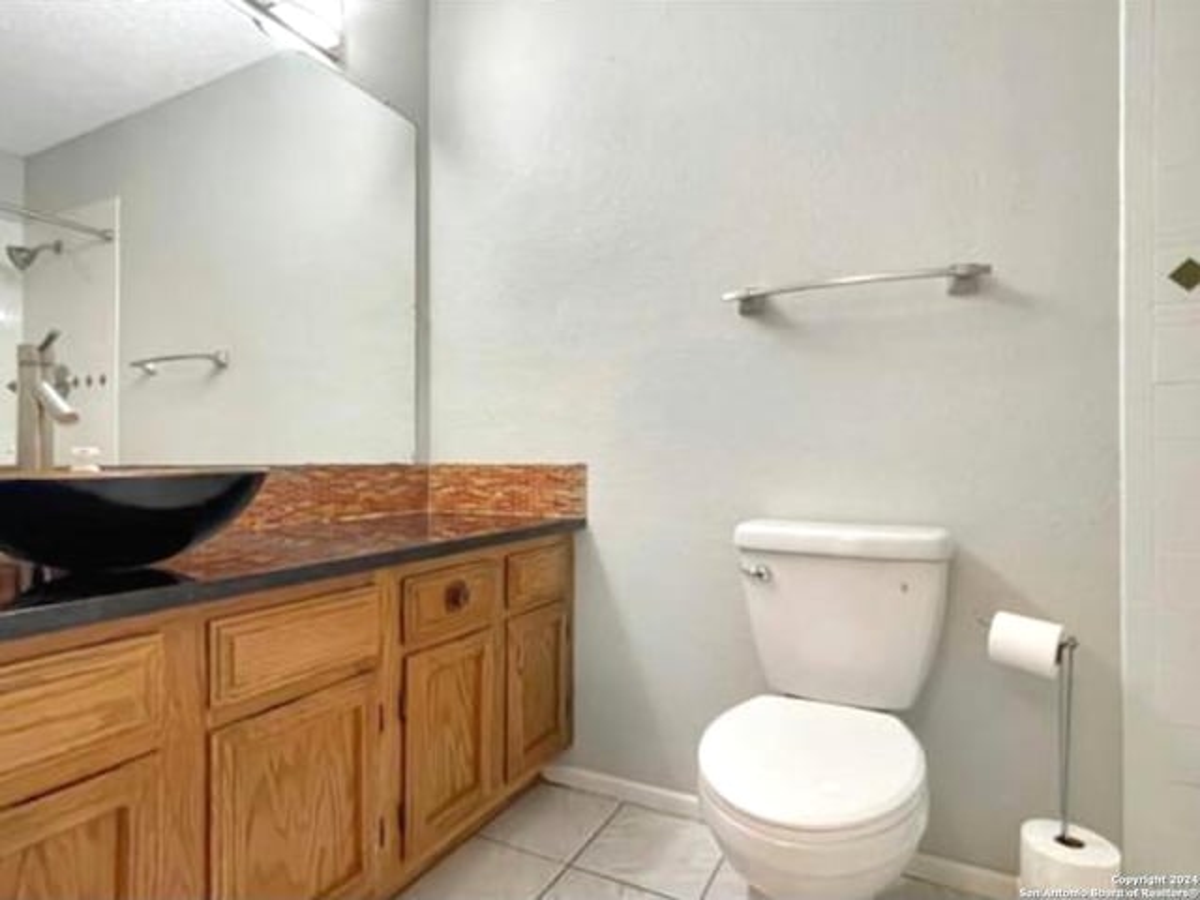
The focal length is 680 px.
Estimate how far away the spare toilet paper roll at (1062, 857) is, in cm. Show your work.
Endpoints: (1019, 854), (1121, 854)
Actual size ≈ 18.0 cm
Size in the image = 1121 - 1019 = 102 px
Distance = focal length × actual size / size in the image = 680 × 18.0 / 102 = 120.0 cm
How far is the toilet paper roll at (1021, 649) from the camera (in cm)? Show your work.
Endpoints: (987, 636), (1060, 652)
Actual size ≈ 13.9 cm
Size in the image = √((1060 - 987)² + (652 - 636)²) = 75 px
Distance = focal length × actual size / size in the image = 680 × 13.9 / 75 = 126.0 cm
